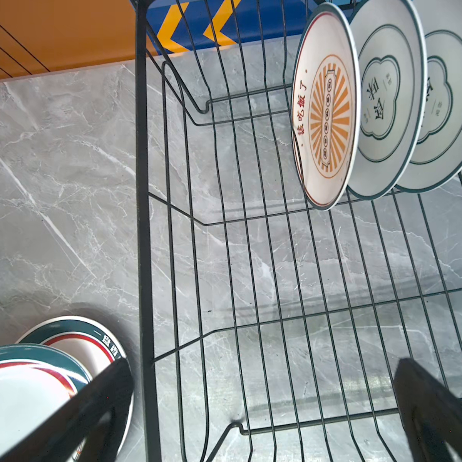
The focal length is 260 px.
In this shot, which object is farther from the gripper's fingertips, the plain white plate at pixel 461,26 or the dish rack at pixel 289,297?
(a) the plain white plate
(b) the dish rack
a
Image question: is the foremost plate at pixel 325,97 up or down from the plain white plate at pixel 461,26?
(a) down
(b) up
a
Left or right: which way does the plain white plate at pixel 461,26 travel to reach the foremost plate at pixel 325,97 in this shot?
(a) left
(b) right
a
